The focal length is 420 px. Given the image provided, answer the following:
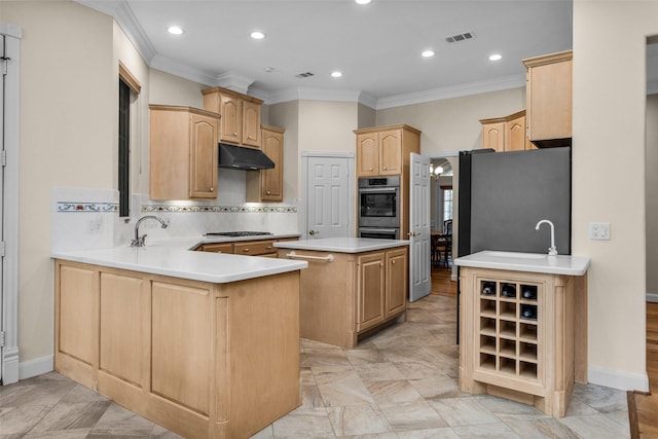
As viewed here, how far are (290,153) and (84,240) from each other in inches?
129

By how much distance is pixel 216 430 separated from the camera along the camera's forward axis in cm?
194

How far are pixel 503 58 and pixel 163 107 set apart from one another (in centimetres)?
378

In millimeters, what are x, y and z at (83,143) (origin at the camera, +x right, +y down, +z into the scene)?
(-1819, -564, 3086)

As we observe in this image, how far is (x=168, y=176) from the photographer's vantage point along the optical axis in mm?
4523

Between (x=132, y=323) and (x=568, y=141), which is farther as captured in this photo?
(x=568, y=141)

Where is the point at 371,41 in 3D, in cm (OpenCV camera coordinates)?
(44, -182, 426)

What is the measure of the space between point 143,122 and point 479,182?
3.38m

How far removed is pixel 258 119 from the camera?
552cm

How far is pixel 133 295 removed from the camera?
2312 millimetres

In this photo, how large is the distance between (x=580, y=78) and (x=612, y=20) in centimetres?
39

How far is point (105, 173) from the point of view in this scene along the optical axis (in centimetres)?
322

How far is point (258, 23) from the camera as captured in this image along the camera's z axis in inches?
151

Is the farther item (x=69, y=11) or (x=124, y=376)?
(x=69, y=11)

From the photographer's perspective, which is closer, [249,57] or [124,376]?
[124,376]

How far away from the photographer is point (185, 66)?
4.81 metres

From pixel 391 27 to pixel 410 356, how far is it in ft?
9.72

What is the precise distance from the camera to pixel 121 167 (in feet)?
12.8

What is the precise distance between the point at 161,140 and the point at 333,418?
137 inches

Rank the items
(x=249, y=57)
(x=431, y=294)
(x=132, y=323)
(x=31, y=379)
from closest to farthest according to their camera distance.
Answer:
(x=132, y=323) → (x=31, y=379) → (x=249, y=57) → (x=431, y=294)

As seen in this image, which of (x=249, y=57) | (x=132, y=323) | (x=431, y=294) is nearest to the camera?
(x=132, y=323)

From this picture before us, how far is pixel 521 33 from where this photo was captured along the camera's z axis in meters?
4.01

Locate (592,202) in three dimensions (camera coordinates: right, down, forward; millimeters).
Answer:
(1743, -116, 2750)
